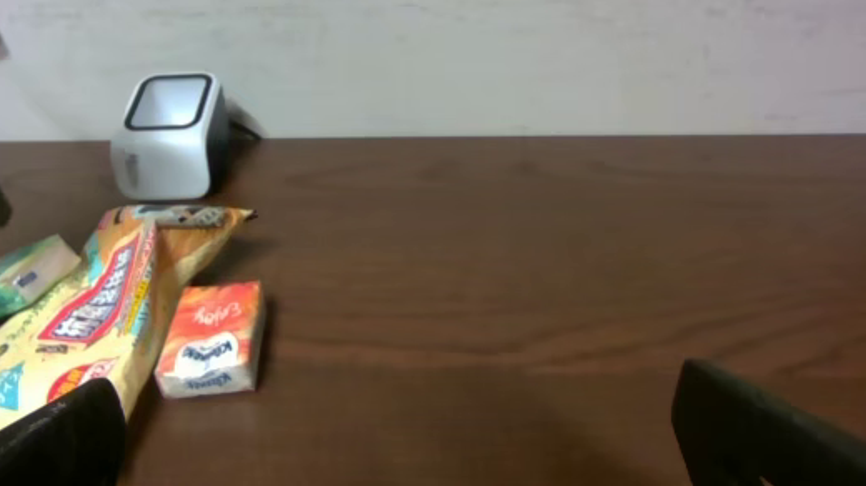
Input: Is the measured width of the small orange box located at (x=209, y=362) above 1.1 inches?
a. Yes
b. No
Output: a
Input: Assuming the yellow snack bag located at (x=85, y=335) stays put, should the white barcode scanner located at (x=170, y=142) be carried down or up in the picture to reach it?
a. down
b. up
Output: a
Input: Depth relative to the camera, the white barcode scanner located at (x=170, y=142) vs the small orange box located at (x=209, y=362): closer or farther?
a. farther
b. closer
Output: a
